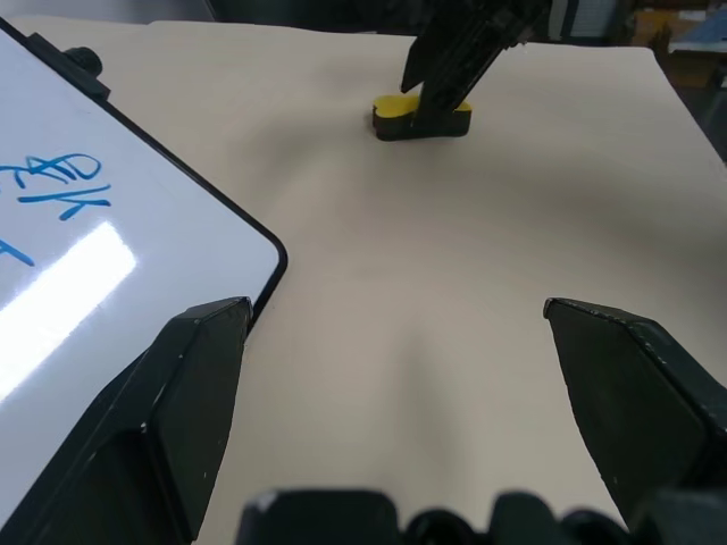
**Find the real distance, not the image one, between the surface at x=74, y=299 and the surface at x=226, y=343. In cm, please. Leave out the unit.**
9

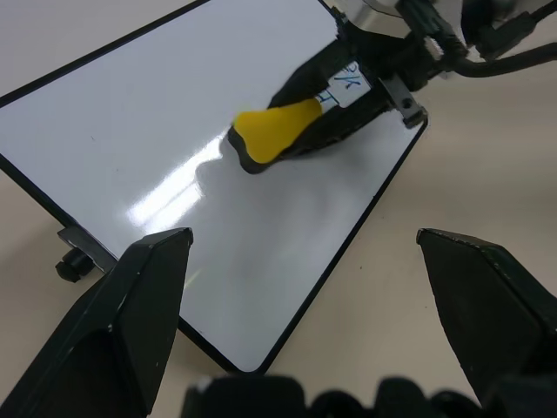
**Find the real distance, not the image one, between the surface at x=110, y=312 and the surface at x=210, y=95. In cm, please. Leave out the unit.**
20

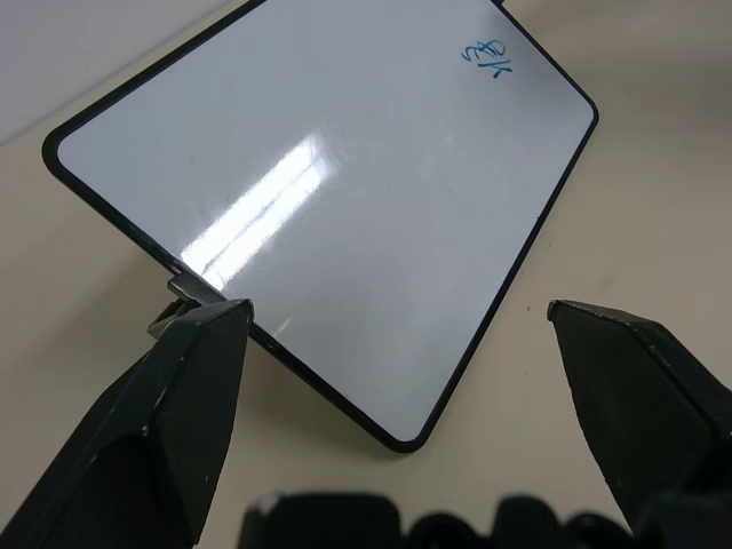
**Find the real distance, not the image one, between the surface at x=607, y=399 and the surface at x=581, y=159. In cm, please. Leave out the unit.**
26

